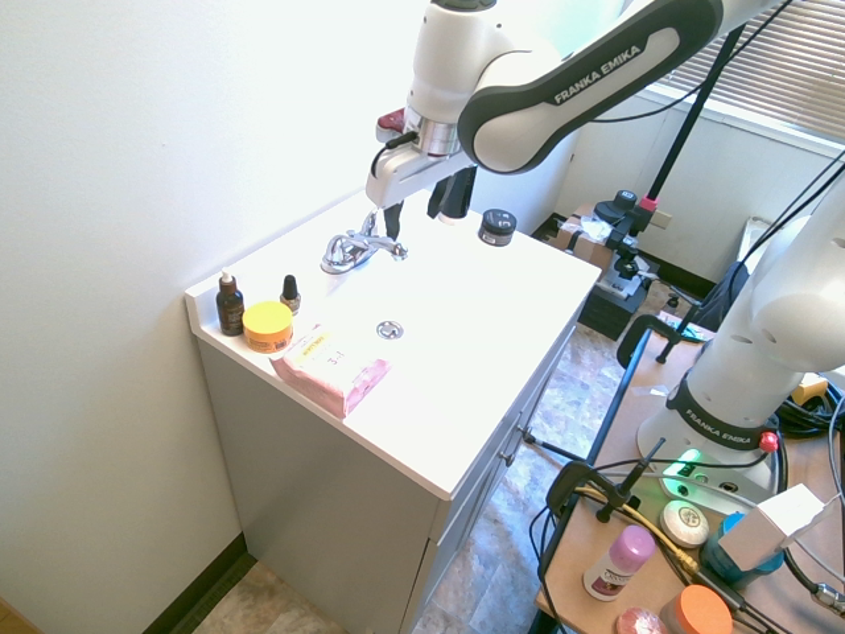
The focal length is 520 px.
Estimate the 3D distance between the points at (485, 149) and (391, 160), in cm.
15.1
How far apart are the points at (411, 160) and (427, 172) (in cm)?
5.3
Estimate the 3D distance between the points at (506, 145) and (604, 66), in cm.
11.2
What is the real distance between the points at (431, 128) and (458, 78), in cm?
7.2
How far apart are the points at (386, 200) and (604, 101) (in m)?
0.296
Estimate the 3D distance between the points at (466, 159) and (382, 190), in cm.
16.6
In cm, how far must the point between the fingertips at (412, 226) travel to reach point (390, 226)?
5.8
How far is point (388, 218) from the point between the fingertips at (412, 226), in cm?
6.9
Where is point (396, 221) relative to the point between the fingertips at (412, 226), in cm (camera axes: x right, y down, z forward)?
-2.2, 0.5, -7.1
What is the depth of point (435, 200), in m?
0.825
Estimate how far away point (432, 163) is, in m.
0.712
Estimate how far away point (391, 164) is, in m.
0.651
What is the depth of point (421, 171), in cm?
70.2
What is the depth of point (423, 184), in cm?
72.8
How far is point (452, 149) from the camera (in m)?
0.672
